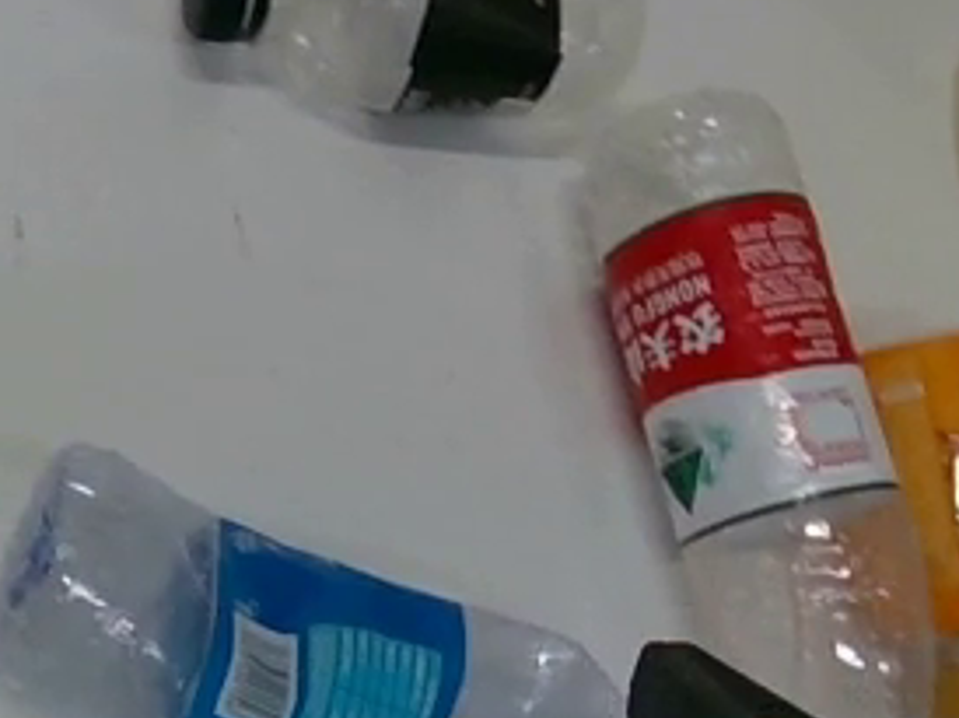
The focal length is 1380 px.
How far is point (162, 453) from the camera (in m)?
0.369
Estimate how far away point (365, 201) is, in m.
0.414
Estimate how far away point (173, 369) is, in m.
0.377
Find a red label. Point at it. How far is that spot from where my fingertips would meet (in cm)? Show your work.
Where the fingertips would meet: at (248, 657), depth ≈ 14.9 cm
Red label: at (719, 295), depth ≈ 38.2 cm
Forward = object depth - fingertip depth = 38.2 - 14.9 = 23.3 cm
Right of the fingertips ≈ 12.1 cm
Down from the fingertips ≈ -7.4 cm
Distance = sqrt(forward^2 + right^2 + down^2) = sqrt(23.3^2 + 12.1^2 + (-7.4)^2) = 27.3 cm
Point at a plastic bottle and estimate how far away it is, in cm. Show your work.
Location: (799, 544)
Edges: (657, 464), (873, 404)
Size in pixels = sqrt((873 - 657)^2 + (464 - 404)^2) = 224 px
Physical size ≈ 6.0 cm
Depth = focal length * physical size / size in pixels = 1380 * 6.0 / 224 = 37.0 cm
